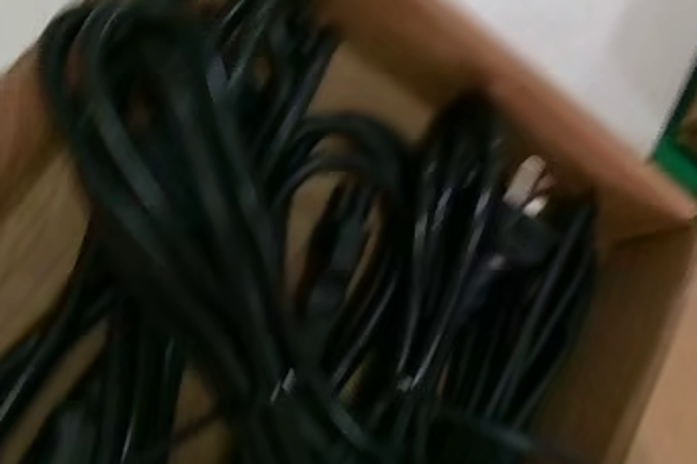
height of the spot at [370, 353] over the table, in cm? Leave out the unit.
2.4
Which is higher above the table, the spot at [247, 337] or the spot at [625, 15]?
spot at [247, 337]
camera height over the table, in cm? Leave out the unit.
26.4
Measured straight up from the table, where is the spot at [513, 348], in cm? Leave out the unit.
3.3
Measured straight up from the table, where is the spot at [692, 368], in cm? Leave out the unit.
4.8
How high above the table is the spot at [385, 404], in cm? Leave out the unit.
3.3
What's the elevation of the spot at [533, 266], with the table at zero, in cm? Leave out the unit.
3.7
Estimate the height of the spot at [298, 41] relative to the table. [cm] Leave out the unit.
3.4
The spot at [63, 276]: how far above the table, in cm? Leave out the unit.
0.0
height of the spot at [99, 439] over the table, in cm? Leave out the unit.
3.0
